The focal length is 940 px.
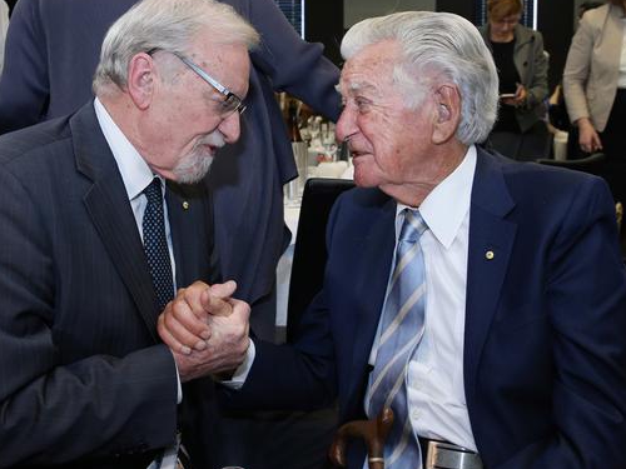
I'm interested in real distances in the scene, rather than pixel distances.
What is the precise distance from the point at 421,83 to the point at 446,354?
498 mm

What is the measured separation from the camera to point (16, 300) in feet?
4.66

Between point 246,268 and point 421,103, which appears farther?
point 246,268

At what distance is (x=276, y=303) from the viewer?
8.91ft

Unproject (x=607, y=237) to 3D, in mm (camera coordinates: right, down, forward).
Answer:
(515, 4, 1636)

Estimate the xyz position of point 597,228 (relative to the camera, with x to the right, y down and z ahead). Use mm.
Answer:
(495, -11, 1629)

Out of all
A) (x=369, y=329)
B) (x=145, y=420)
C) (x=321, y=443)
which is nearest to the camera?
(x=145, y=420)

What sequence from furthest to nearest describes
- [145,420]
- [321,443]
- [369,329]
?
[321,443]
[369,329]
[145,420]

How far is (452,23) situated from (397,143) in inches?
9.4

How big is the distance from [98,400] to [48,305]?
0.17 metres

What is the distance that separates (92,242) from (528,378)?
2.56 ft

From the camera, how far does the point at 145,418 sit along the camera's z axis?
148 centimetres

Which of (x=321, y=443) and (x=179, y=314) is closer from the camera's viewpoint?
(x=179, y=314)

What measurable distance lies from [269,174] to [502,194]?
91 centimetres

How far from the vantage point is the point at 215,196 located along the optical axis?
2406mm

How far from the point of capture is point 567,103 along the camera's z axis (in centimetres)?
515

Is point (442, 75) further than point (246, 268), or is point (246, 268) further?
point (246, 268)

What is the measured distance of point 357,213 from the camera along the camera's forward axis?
1.92 m

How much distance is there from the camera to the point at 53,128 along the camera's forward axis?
1.63m

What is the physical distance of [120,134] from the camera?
1.68 meters

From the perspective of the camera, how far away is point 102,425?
145cm

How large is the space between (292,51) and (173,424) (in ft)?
4.20

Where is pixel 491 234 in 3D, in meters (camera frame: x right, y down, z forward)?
(0.32, 0.00, 1.66)
